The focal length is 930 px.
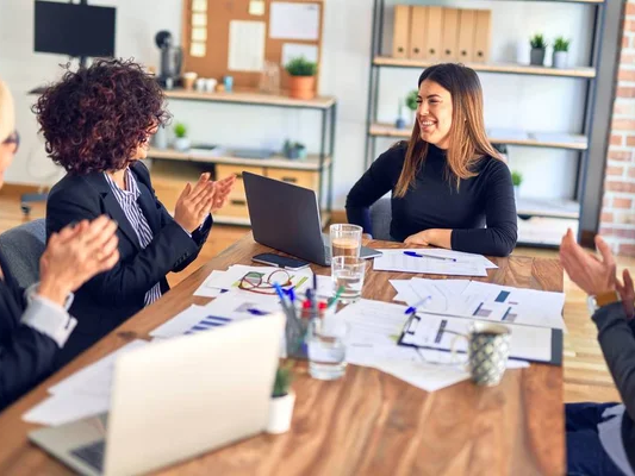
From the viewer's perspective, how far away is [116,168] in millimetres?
2338

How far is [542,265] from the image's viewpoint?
254 centimetres

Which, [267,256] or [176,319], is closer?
[176,319]

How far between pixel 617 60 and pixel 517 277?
3312mm

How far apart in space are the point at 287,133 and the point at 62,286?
4188 millimetres

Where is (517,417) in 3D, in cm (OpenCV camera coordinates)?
(33, 29, 151)

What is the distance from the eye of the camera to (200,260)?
4853mm

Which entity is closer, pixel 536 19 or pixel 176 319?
pixel 176 319

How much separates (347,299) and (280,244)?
45cm

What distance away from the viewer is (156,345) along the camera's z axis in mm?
1146

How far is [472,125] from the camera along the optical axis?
291 cm

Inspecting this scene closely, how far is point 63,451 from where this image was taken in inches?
51.2

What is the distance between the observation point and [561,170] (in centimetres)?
558

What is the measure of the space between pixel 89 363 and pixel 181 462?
40 centimetres

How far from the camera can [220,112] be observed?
5806mm

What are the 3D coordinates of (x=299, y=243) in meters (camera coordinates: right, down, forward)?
(-0.05, 0.01, 2.41)

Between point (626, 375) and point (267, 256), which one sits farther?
point (267, 256)

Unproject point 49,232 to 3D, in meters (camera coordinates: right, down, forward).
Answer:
(-0.65, -0.01, 2.26)

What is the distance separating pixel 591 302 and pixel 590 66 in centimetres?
379

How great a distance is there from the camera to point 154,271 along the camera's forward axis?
7.44 ft

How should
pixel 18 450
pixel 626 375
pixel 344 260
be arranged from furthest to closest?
pixel 344 260, pixel 626 375, pixel 18 450

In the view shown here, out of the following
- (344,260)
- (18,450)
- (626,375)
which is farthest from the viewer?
(344,260)

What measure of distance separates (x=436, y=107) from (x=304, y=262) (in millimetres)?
799
